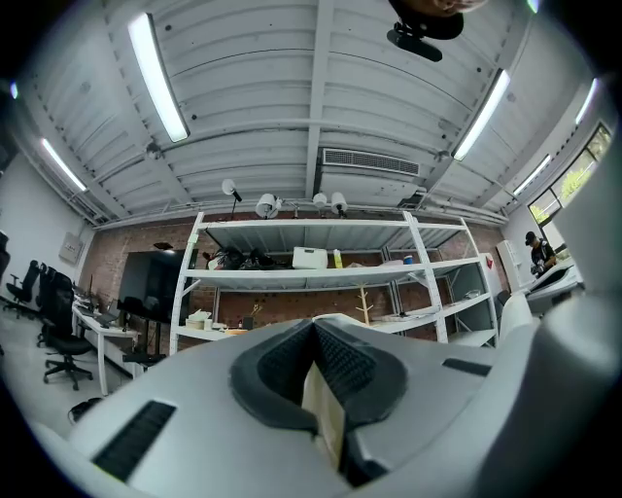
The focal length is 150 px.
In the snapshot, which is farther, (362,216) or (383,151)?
(362,216)

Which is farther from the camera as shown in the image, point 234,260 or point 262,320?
point 262,320

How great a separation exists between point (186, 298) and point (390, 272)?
5.353 feet

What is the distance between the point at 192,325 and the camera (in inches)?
29.94

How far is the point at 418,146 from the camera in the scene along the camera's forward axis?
1.404 metres

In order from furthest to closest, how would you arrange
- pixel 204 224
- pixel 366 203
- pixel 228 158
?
pixel 366 203 → pixel 228 158 → pixel 204 224

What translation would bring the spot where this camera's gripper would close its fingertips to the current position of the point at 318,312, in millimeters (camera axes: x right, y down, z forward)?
(63, 609, 1335)

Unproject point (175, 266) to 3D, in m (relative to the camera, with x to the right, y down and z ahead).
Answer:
(-1.274, 0.161, 1.080)

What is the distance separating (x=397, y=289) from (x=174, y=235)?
307.0cm

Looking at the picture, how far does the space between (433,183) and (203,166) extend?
330.1 centimetres

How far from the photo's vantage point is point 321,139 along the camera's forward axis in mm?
1430

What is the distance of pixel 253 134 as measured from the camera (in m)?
1.302

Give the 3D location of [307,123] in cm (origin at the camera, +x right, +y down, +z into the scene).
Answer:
(-3.4, -112.5, 107.4)

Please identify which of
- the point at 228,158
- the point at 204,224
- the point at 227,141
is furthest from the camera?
the point at 228,158

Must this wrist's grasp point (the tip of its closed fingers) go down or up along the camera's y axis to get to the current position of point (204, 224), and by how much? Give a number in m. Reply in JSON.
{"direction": "up", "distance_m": 0.261}

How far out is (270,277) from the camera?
0.936 meters

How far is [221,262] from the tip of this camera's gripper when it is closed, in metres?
1.156

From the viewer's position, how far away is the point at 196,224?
3.495ft

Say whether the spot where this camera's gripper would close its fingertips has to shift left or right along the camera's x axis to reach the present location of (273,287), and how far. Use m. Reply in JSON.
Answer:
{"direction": "left", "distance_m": 0.398}

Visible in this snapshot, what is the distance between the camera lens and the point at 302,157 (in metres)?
1.622

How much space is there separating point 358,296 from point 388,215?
1379 millimetres

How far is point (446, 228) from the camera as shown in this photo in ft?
4.152

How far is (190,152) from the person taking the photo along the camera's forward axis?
1.307m

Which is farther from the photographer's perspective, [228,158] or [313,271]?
[228,158]

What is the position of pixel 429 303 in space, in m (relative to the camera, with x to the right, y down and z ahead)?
(1.517, 0.712, 1.529)

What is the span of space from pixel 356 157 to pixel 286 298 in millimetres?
1687

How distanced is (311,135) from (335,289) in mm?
1595
